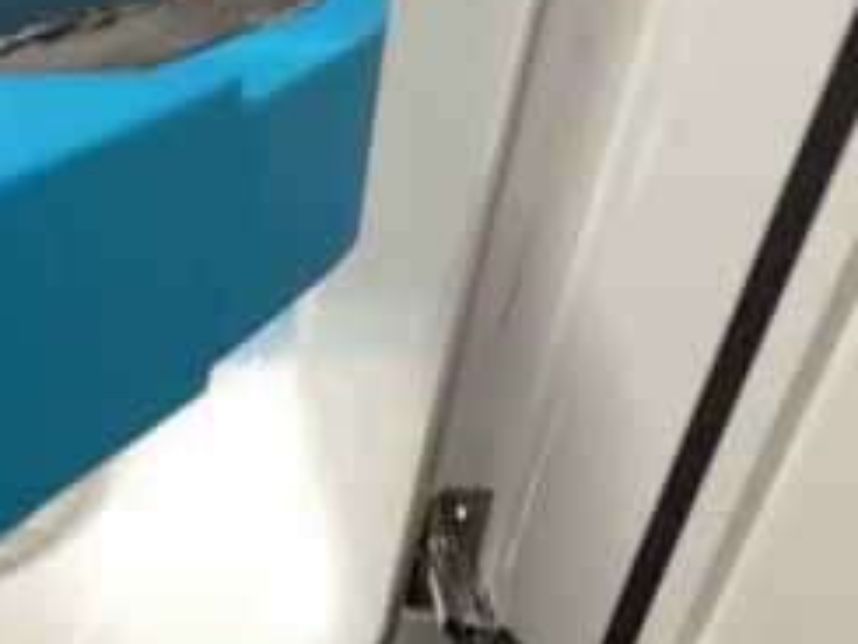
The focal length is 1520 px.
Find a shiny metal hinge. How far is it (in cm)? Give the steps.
Pixel: (446, 575)
Edge pixels: (445, 491), (457, 641)
Span in pixels = √((457 − 445)² + (641 − 491)²) = 150 px
Real span ≈ 2.6 cm
Depth = focal length × real span ÷ span in pixels = 1520 × 2.6 ÷ 150 = 26.3 cm
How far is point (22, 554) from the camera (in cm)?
31.2
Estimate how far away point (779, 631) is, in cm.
21.7
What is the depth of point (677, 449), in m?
0.216
